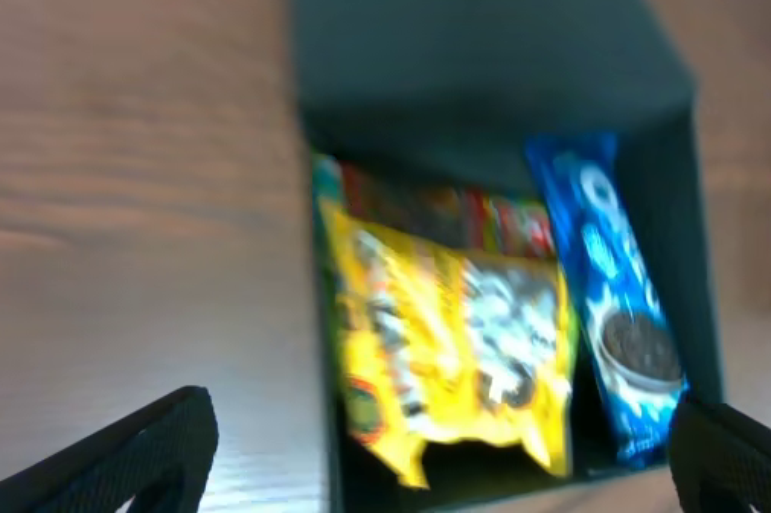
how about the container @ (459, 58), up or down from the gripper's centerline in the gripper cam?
up
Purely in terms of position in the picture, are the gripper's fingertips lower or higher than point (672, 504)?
higher
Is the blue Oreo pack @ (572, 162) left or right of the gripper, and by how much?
right 7.8 centimetres
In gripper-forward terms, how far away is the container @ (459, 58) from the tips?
17.7 centimetres
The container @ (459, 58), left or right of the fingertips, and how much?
right 1.0 centimetres
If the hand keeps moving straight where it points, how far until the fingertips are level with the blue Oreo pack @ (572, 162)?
20.9 centimetres
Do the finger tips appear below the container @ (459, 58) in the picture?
yes
